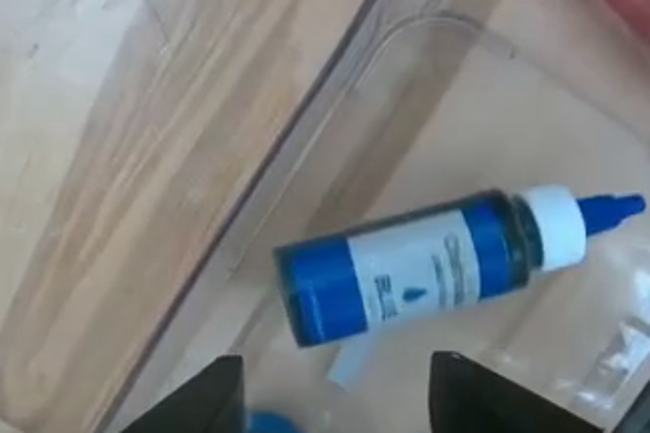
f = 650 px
If the photo were cut vertically halfway between the blue cap at (608,209) and the small bottle at (412,267), would the blue cap at (608,209) be on the left or right piece?
Answer:
right
Sweeping across the image from its left edge, which of the small bottle at (412,267) or the blue cap at (608,209) would the gripper draw level with first?
Answer:
the small bottle
